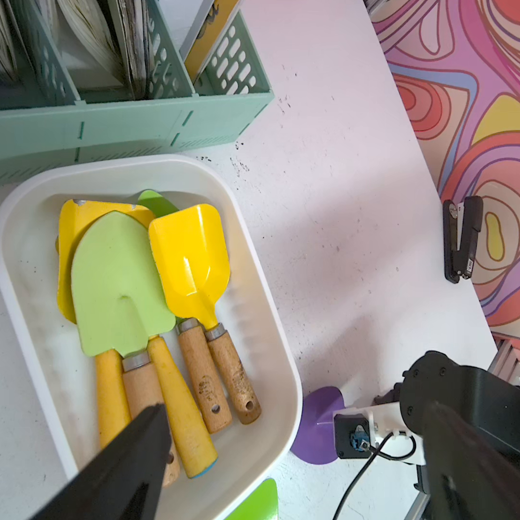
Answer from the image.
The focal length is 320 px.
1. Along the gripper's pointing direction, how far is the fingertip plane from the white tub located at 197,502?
about 0.065m
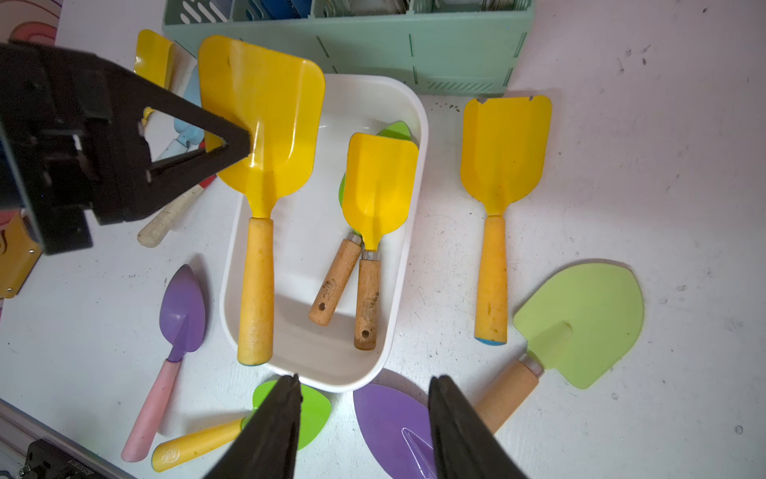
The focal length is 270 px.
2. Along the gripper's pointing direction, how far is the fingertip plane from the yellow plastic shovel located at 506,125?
about 0.205m
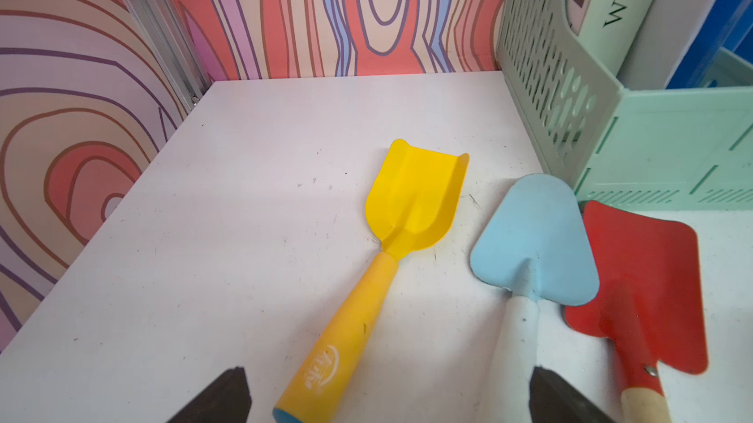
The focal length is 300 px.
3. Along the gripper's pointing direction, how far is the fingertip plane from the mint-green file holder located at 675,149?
about 0.120m
